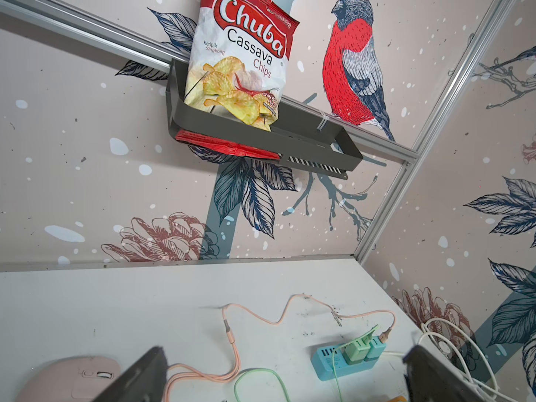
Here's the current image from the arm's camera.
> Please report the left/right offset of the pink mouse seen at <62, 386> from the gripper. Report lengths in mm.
That's 286 mm to the left.
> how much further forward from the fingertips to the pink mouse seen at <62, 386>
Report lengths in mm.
Roughly 130 mm.
